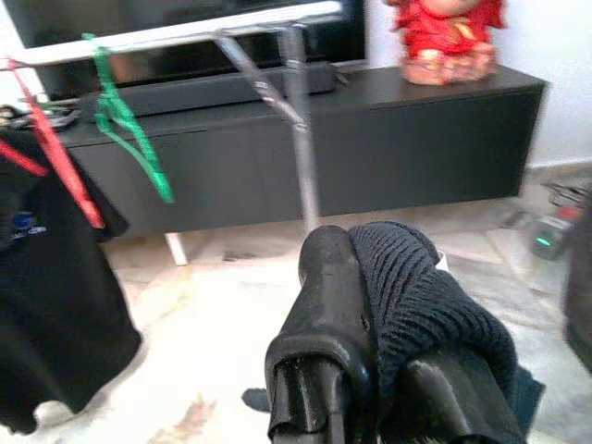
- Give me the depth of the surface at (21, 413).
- Roughly 807 mm
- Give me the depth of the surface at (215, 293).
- Roughly 1220 mm
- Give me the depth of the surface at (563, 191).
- Roughly 1382 mm
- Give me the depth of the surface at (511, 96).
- Roughly 922 mm
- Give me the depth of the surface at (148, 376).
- Roughly 990 mm
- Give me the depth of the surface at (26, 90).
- Roughly 489 mm
